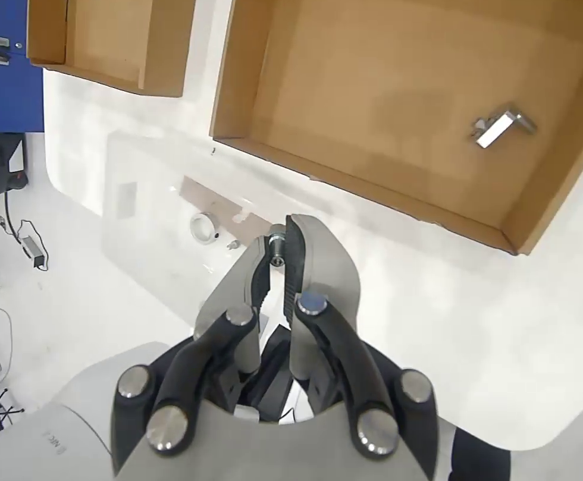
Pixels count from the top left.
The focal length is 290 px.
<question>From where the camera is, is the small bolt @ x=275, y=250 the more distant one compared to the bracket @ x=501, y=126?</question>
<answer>Nope.</answer>
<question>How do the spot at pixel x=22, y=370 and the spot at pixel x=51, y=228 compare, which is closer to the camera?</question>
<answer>The spot at pixel x=51, y=228.</answer>
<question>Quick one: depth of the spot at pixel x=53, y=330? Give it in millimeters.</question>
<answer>2265 mm.</answer>
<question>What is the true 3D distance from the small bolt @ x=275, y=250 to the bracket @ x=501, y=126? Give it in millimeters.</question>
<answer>241 mm.</answer>
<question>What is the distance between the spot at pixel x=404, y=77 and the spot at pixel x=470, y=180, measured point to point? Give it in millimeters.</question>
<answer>119 mm.</answer>
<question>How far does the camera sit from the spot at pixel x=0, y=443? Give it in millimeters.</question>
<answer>289 mm.</answer>
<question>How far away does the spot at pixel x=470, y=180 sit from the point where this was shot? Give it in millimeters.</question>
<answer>284 mm.</answer>
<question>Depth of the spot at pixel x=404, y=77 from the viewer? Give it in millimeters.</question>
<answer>281 mm.</answer>
